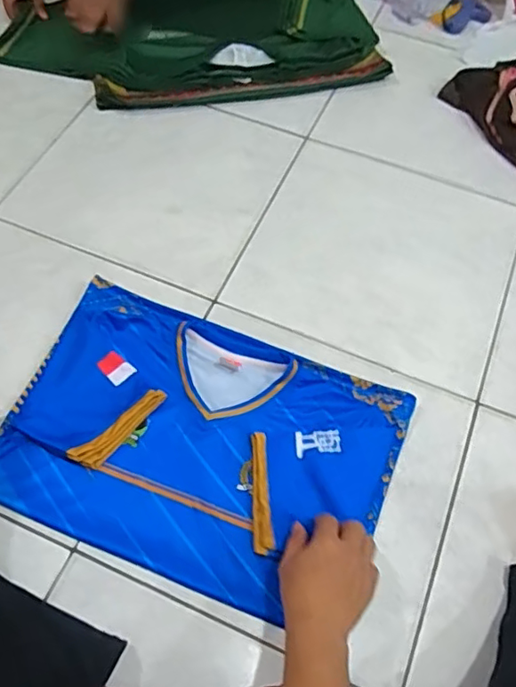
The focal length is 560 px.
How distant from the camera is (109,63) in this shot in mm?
1091

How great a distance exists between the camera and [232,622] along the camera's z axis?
0.607 meters

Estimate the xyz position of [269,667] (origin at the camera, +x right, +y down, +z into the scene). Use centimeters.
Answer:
(1.2, 34.6, 57.6)

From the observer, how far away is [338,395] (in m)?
0.760

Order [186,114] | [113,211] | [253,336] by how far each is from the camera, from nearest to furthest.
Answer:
[253,336]
[113,211]
[186,114]

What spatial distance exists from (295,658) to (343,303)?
1.658 ft

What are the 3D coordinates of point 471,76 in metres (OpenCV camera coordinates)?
(0.417, -0.521, 1.172)

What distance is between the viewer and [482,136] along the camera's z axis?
109.7 centimetres

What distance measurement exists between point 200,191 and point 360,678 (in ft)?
2.429

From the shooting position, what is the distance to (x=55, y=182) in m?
0.950

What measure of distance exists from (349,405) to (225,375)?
171 mm

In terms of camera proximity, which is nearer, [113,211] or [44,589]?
[44,589]

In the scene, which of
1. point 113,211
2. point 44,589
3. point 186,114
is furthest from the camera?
point 186,114

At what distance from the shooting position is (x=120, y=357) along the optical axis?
764mm

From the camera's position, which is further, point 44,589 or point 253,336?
point 253,336

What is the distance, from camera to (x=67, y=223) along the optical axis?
0.900m

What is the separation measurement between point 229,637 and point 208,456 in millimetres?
213

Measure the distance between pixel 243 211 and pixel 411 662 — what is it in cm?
68.3

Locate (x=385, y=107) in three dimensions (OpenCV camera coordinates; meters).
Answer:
(0.243, -0.452, 1.134)

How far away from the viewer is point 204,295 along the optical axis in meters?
0.841

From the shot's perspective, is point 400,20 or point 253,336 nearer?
point 253,336

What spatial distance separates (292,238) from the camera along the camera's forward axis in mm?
920

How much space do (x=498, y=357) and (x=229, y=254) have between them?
16.87 inches
